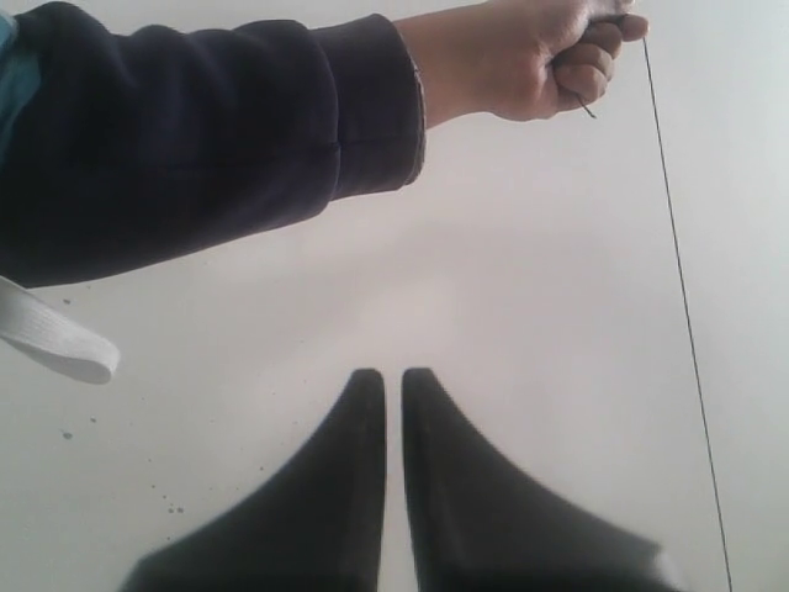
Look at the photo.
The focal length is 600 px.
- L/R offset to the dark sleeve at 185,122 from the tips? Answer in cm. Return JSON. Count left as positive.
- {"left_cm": 6.4}
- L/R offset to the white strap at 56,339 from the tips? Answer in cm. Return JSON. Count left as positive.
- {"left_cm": 8.4}
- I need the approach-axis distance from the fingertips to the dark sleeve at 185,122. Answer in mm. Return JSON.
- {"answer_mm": 87}
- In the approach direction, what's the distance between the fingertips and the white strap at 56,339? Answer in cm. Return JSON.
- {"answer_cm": 3.3}
